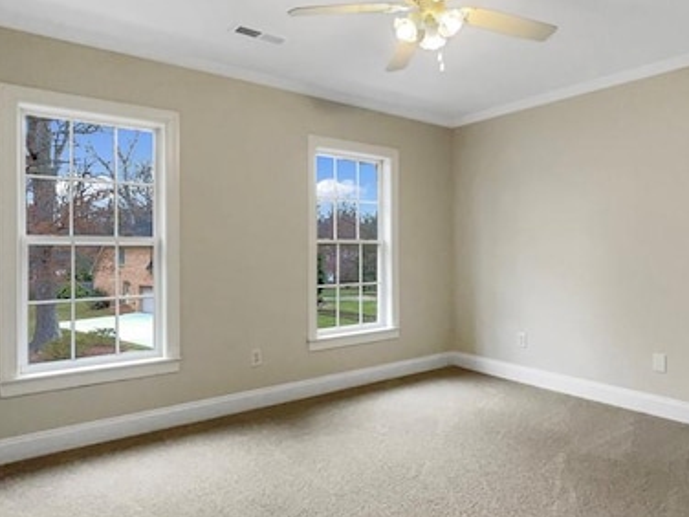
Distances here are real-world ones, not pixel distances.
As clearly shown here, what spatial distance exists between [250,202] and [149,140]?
808 mm

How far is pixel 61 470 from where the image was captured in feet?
9.77

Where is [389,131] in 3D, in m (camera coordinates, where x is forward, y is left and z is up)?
(4.83, -0.43, 1.18)

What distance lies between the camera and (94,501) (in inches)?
102

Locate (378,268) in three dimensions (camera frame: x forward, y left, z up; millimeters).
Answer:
(4908, -332, -93)

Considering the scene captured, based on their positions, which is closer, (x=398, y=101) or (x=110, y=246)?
(x=110, y=246)

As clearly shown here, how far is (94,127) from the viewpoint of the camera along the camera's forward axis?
3475 millimetres

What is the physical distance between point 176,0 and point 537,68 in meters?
2.49

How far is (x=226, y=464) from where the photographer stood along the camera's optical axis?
300 cm

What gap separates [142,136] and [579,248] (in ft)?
11.2

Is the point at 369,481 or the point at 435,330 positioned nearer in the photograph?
the point at 369,481

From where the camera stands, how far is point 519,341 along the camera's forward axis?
465 centimetres

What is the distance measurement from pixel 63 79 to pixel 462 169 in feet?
11.4

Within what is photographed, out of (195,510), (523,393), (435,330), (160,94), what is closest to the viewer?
(195,510)

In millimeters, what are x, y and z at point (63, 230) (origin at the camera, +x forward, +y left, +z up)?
(3370, 1738, 178)

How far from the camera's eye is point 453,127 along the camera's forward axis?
5258 millimetres

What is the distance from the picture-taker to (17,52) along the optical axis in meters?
3.12

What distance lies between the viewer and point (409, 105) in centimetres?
478

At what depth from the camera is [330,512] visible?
2.43 m

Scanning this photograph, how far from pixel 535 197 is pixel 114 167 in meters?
3.32

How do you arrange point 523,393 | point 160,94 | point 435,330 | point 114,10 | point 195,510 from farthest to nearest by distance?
point 435,330, point 523,393, point 160,94, point 114,10, point 195,510

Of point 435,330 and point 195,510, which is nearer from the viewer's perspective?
point 195,510

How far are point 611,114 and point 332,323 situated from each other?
2.81m
